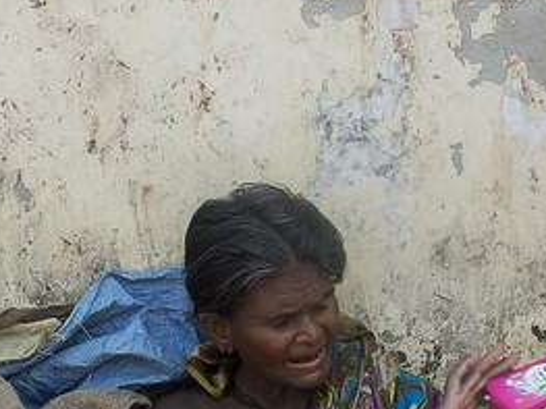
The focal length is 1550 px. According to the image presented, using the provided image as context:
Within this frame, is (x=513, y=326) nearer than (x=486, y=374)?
No

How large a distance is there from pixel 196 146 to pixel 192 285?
0.54 m

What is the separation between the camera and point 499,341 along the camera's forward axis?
317cm

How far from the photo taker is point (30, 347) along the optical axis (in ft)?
9.59

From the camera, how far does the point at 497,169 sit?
10.1 ft

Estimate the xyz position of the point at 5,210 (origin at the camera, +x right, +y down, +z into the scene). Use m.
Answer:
(-0.54, 0.01, 3.13)

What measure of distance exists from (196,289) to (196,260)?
0.16 feet

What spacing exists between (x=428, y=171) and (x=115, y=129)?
0.63 meters

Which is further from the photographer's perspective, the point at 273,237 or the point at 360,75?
the point at 360,75

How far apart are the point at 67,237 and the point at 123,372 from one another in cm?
43

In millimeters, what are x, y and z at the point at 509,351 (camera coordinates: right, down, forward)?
(485, 302, 3164)

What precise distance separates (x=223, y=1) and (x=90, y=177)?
1.44 ft

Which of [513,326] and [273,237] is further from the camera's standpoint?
[513,326]

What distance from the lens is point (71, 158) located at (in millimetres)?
3102

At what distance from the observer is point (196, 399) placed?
8.92ft

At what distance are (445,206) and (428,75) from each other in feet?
0.87

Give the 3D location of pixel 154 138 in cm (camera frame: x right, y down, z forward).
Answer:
(-23, -13, 309)

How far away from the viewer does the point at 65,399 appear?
274 centimetres

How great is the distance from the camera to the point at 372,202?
10.2ft

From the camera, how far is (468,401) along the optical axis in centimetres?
234

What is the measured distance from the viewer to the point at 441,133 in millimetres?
3074
